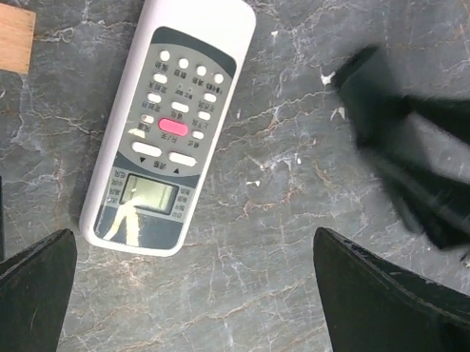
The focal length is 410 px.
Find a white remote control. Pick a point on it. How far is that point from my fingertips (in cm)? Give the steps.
Where the fingertips would meet: at (193, 238), depth ≈ 14.9 cm
White remote control: at (196, 19), depth ≈ 18.6 cm
Ahead = object depth − fingertip depth = 18.6 − 14.9 = 3.7 cm
Right of the fingertips ≈ 0.1 cm
Down from the fingertips ≈ -9.5 cm
Total distance = √(ahead² + right² + down²) = √(3.7² + 0.1² + (-9.5)²) = 10.2 cm
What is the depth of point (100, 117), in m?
0.195
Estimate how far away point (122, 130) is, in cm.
18.5
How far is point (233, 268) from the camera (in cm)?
25.4
